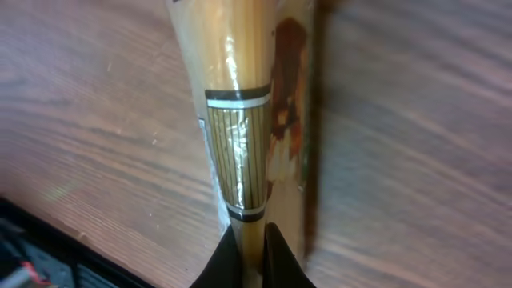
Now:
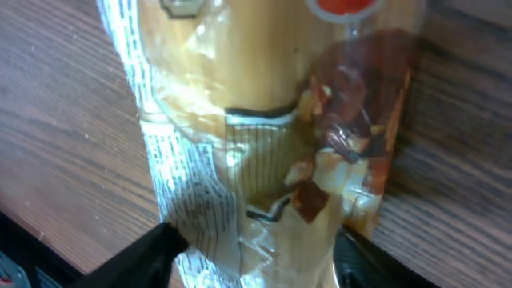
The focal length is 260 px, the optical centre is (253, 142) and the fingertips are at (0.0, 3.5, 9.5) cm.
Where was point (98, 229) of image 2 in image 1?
[151, 225]
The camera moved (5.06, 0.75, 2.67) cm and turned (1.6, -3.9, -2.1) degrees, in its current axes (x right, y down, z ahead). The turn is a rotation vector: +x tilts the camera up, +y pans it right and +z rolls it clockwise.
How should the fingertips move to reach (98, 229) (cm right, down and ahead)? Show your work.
Same point in image 1: (151, 225)
Lens distortion: small
Corrected for the turn = (151, 225) rotated by (-1.6, 3.9, 2.1) degrees = (167, 228)
Parallax in x = 167 - 98 = 69 px
Pixels from centre = 167 - 253 = -86 px
Depth = (focal length * move right - pixels from centre * move ahead) / parallax = (260 * 5.06 - (-86) * 2.67) / 69 = (1315.6 - (-229.62)) / 69 = 1545.22 / 69 = 22.4 cm
Right of the camera = (x - centre x) * depth / focal length = (98 - 253) * 22.4 / 260 = -13.4 cm
Down from the camera = (y - centre y) * depth / focal length = (229 - 142) * 22.4 / 260 = 7.5 cm
From the fingertips = (right, down, depth) - fingertips = (-13.4, 7.5, 22.4) - (0.0, 3.5, 9.5) = (-13.4, 4.0, 12.9) cm
Between the fingers? no
